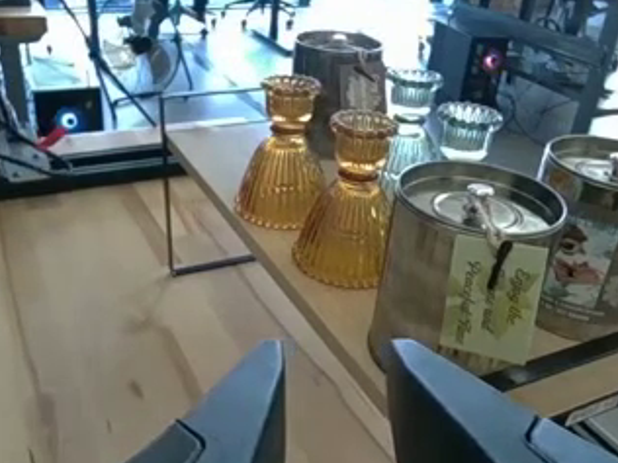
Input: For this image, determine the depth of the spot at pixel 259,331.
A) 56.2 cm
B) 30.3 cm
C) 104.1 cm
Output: A) 56.2 cm
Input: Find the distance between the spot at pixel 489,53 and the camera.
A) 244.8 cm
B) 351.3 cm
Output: B) 351.3 cm
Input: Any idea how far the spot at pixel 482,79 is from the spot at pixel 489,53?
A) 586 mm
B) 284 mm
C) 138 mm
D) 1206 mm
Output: C) 138 mm
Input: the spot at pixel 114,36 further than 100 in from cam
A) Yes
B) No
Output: A) Yes
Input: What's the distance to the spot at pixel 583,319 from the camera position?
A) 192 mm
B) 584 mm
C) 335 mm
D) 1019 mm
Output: C) 335 mm
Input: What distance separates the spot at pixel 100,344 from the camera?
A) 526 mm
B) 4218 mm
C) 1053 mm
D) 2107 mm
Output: A) 526 mm
